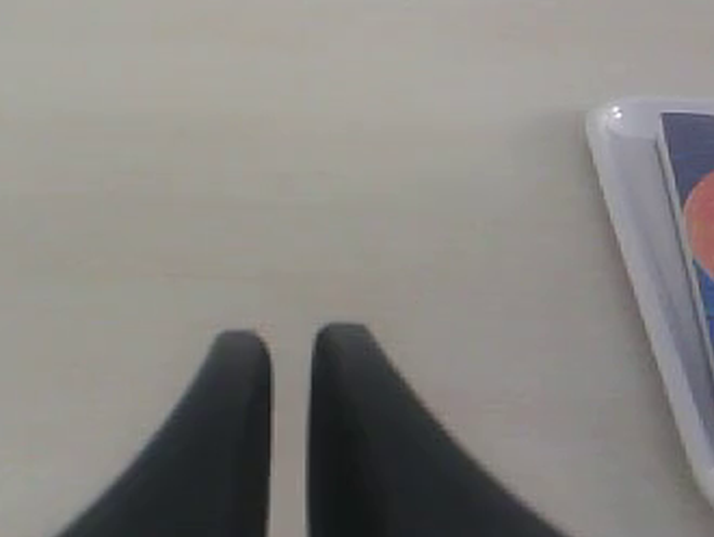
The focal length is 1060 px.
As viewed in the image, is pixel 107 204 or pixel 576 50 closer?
pixel 107 204

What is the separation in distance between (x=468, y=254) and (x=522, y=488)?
125 mm

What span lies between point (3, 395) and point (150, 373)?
0.172 feet

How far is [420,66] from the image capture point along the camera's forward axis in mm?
581

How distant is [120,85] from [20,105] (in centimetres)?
5.3

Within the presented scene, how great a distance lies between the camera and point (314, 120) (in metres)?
0.53

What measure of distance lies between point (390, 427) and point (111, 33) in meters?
0.55

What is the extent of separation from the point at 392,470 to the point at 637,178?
42.4cm

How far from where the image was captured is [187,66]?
0.57m

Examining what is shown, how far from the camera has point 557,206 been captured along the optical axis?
0.48m

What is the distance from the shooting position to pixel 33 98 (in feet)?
1.78

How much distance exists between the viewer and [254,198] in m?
0.48

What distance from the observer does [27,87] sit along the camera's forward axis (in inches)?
21.68

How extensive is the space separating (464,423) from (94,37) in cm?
34.5

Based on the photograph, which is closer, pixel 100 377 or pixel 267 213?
pixel 100 377

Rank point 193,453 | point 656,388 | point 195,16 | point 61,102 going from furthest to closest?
point 195,16 > point 61,102 > point 656,388 > point 193,453

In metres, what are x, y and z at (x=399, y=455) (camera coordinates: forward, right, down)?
(0.093, 0.003, 0.016)

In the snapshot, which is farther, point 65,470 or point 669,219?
point 669,219

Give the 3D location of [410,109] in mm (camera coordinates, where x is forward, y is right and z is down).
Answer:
(545, 27, -82)

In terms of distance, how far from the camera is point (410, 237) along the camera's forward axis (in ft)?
1.51

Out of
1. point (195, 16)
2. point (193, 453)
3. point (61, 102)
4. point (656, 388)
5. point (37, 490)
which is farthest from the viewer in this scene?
point (195, 16)

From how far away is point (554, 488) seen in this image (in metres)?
0.36

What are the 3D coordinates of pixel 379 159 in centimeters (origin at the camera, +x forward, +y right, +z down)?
(50.6, 1.1, -5.2)
